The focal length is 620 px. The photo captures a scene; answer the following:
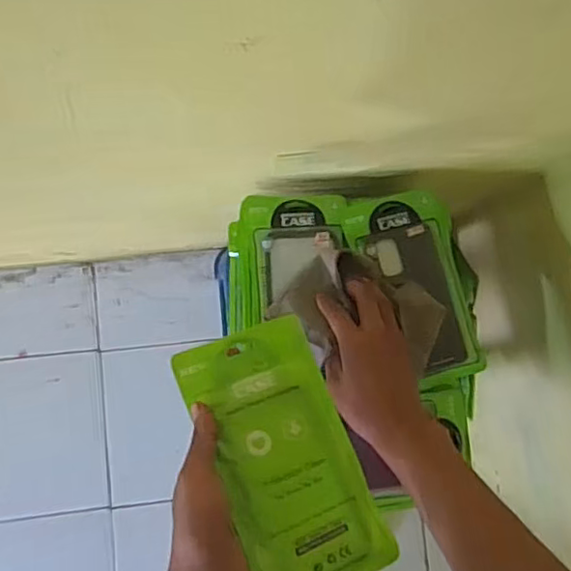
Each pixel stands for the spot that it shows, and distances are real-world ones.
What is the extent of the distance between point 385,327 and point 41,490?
1.01 metres

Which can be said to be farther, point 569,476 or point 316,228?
point 569,476

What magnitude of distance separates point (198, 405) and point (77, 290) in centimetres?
85.6

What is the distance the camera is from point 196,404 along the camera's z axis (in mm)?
502

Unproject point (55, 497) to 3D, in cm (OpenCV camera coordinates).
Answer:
(-46.4, 43.0, 131.6)

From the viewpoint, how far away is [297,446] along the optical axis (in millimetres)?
504

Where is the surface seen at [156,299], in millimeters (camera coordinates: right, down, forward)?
(-261, 27, 1291)

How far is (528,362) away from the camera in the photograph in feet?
2.91

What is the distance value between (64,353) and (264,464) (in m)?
0.90

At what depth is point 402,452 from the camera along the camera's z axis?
522 mm

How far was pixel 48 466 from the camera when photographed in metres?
1.31

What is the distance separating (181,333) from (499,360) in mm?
638

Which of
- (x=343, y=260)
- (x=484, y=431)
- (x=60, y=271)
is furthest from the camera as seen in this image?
(x=60, y=271)

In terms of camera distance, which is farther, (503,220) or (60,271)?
(60,271)

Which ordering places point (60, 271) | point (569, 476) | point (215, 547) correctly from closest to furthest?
point (215, 547) < point (569, 476) < point (60, 271)

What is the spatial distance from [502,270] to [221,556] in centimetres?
68.1

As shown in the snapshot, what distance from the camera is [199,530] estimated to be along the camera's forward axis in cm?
44.5

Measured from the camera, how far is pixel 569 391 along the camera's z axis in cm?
78.0

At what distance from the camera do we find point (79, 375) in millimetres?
1293

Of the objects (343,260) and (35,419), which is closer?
(343,260)

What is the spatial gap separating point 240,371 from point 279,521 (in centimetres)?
12.2

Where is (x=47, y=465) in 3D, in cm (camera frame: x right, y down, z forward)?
(-48.0, 36.5, 131.5)

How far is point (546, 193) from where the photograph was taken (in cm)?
78.4
